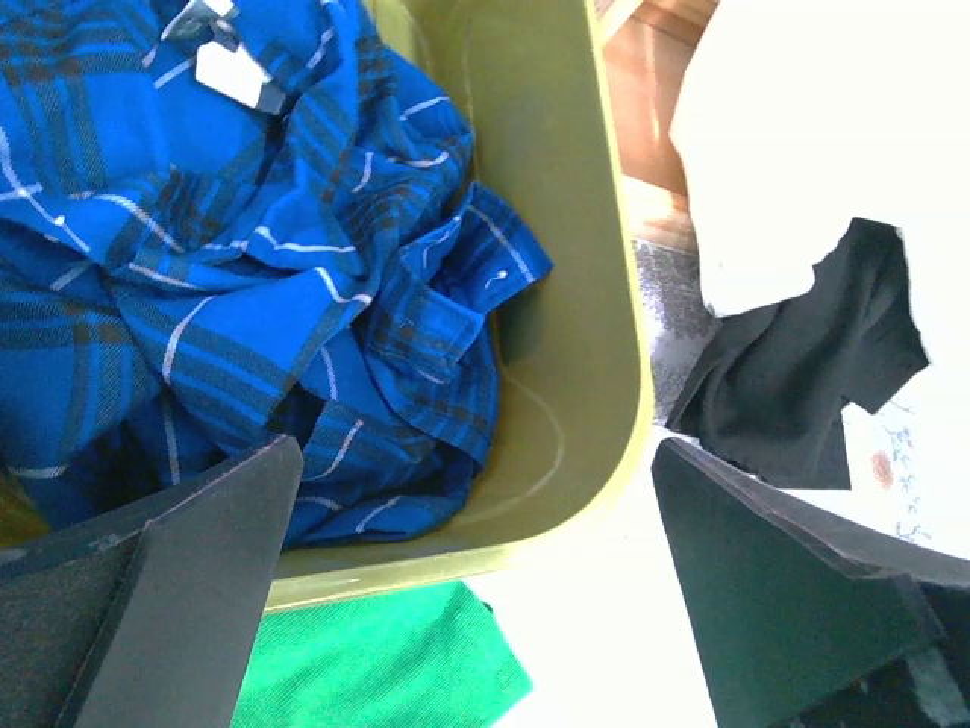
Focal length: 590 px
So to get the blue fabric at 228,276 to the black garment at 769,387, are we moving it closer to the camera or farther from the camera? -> Farther
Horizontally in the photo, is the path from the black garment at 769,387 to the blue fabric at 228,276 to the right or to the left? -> Left
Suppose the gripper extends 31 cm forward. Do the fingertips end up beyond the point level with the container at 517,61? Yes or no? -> Yes
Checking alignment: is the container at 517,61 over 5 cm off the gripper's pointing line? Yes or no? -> No
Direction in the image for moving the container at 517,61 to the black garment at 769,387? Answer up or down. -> Down
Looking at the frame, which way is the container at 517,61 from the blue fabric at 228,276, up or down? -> Up
